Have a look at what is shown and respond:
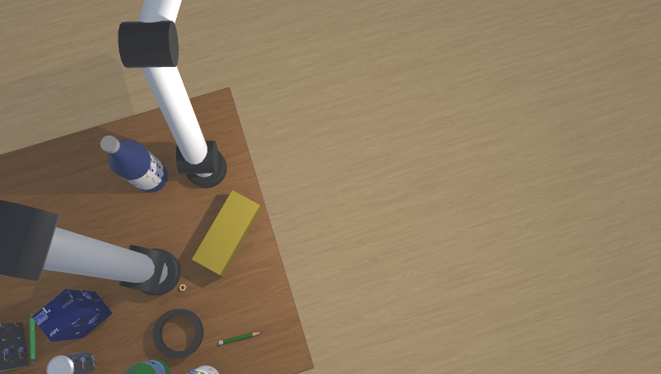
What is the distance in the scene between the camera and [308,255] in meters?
2.152

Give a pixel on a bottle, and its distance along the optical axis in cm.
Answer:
(135, 164), 129.9 cm

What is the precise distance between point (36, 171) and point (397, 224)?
3.656 ft

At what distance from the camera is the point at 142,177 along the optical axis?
135.6 centimetres

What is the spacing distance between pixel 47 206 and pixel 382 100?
115.5 cm

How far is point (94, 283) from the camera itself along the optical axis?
146.2 cm

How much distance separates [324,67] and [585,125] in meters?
0.897

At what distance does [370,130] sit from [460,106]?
31.4cm

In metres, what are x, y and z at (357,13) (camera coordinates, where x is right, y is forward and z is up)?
(0.093, 2.304, 0.597)

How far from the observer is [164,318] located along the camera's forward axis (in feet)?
4.678

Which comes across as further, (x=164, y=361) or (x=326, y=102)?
(x=326, y=102)

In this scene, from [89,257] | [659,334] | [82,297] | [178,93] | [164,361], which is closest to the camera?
[89,257]

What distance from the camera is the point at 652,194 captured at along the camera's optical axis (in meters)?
2.198

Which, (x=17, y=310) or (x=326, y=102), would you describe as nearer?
(x=17, y=310)

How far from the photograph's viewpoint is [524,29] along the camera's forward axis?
229.9 cm

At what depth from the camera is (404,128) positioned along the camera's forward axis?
223.1cm

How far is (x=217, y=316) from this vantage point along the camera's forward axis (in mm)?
1451

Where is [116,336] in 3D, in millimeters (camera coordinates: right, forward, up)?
(-461, 1442, -322)
